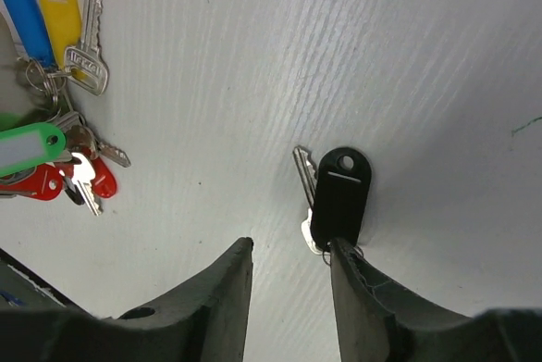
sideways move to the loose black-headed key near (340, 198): 2.0 cm right
